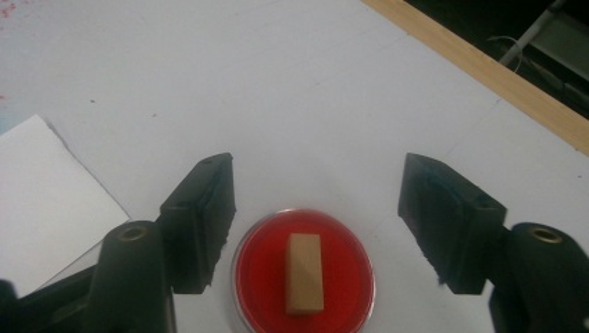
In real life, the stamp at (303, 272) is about four centimetres long.
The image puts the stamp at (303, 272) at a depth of fourteen centimetres.
